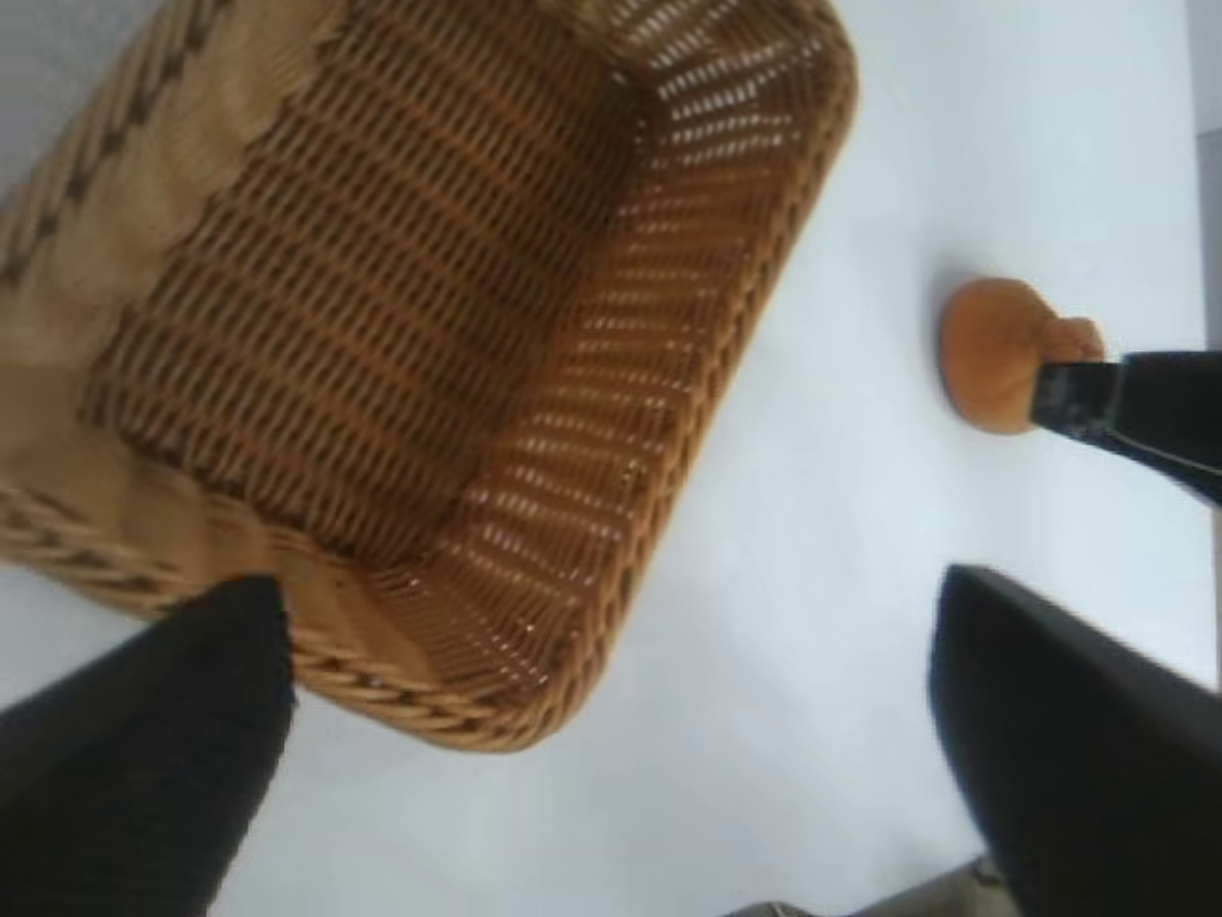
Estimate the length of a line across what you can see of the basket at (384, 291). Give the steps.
Real span ≈ 18.7 cm
Opposite edges: (73, 124), (710, 413)
Span in pixels = sqrt((710 - 73)^2 + (413 - 124)^2) = 699 px
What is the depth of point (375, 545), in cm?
33.6
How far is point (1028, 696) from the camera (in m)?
0.10
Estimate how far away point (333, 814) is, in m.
0.35
